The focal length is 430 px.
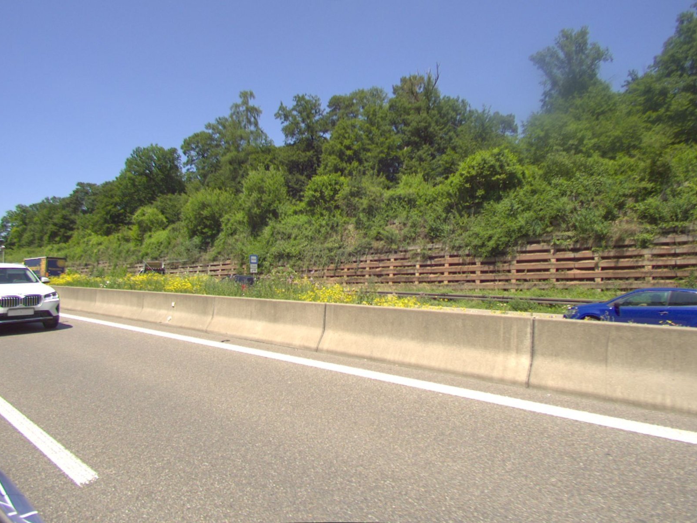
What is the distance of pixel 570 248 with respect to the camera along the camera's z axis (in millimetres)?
26798

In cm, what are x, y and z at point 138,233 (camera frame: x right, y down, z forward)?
(-3140, -405, 6405)

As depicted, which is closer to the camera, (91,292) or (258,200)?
(91,292)

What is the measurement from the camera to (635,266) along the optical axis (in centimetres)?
2460

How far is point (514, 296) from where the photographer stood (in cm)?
2392

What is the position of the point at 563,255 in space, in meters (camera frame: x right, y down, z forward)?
(13.03, -0.38, 26.73)

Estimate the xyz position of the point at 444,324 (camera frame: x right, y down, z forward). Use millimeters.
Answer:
(1340, 854, 6113)

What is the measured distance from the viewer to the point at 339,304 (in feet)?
27.9

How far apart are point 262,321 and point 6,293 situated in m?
7.62

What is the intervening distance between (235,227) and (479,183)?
2854cm

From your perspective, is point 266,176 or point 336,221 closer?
point 336,221

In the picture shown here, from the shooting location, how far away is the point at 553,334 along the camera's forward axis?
520cm

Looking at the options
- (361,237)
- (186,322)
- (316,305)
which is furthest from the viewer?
(361,237)

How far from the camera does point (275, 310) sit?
8.40 meters

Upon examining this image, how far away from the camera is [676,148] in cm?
2381

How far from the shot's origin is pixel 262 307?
868 centimetres

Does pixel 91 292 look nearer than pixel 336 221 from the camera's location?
Yes

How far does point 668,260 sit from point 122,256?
6826 cm

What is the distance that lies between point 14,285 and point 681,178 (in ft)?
99.2

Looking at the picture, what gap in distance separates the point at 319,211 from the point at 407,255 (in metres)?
11.3

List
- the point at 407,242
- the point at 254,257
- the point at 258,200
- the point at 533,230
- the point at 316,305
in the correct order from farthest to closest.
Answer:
the point at 258,200 > the point at 254,257 > the point at 407,242 > the point at 533,230 > the point at 316,305

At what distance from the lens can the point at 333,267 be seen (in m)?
38.5

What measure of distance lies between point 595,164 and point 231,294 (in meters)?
25.4
